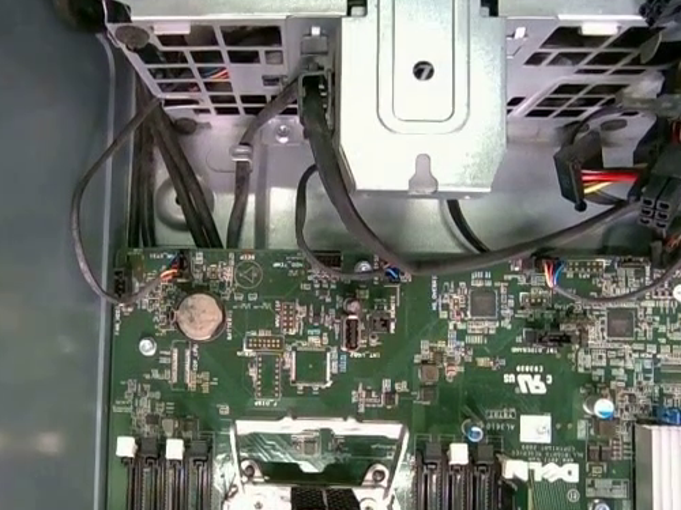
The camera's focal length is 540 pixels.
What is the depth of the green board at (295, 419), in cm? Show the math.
Physical size ≈ 22.7 cm
Edge pixels: (109, 415), (633, 427)
Size in pixels = √((633 - 109)² + (427 - 415)²) = 524 px
Depth = focal length × physical size / size in pixels = 540 × 22.7 / 524 = 23.4 cm
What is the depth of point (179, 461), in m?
0.225
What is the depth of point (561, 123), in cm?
24.5
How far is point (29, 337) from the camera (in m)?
0.174
